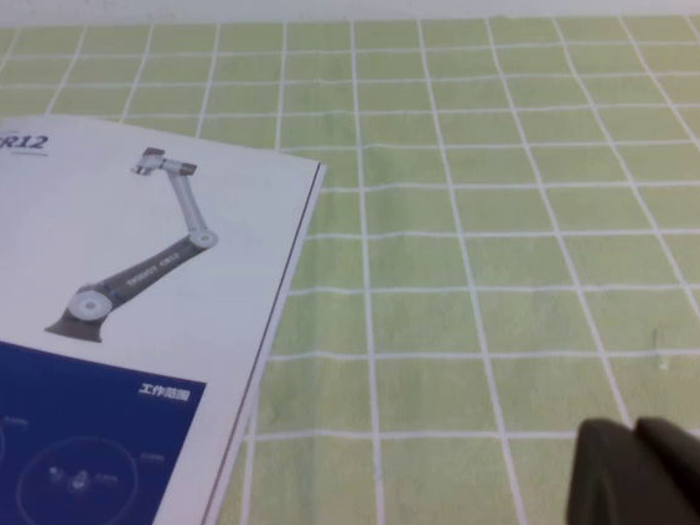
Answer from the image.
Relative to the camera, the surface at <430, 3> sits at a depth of 531 millimetres.
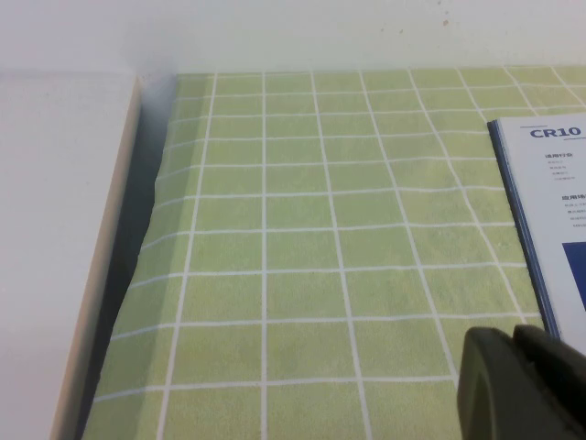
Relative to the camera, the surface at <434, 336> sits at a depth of 318 millimetres.
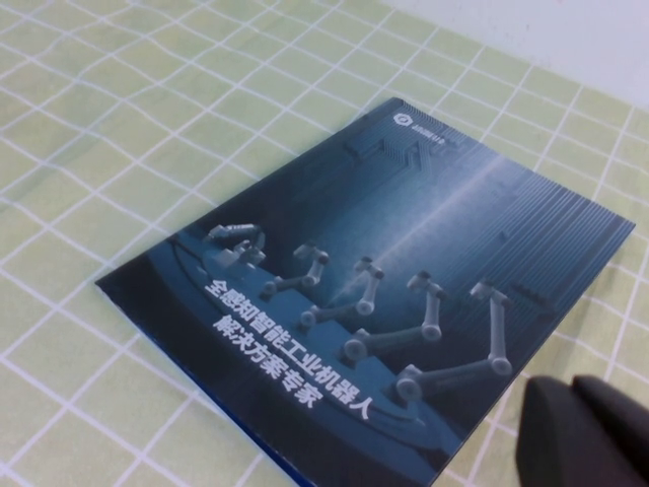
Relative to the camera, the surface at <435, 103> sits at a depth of 507 millimetres.
